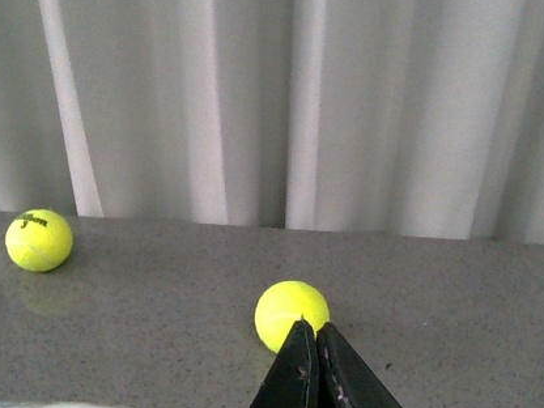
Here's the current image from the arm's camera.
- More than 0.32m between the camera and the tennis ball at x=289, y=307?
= Yep
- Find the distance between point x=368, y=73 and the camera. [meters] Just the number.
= 0.587
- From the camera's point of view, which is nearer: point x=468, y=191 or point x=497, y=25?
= point x=497, y=25
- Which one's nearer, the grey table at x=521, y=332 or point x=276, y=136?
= grey table at x=521, y=332
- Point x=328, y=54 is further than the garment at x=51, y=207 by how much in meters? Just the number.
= Not in view
